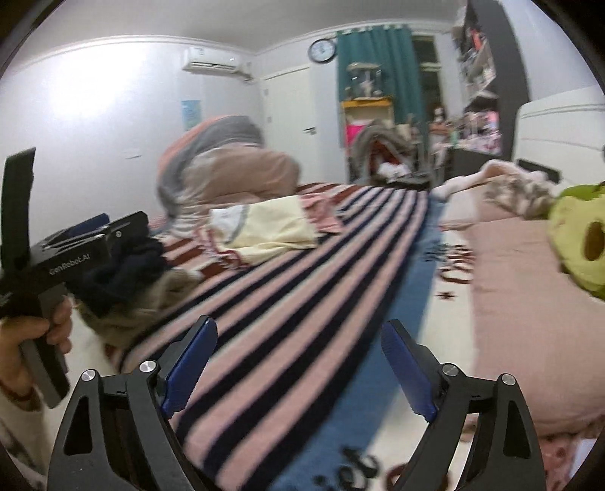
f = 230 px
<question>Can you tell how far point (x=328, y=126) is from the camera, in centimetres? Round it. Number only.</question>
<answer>284</answer>
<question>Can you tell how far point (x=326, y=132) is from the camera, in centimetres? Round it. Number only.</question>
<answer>289</answer>
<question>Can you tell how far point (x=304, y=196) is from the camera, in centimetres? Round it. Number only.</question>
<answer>79</answer>
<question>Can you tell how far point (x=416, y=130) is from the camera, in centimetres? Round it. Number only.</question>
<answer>213</answer>
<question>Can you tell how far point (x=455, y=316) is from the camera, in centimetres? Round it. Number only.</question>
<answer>34</answer>
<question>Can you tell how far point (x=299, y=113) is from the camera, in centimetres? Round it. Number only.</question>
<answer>295</answer>
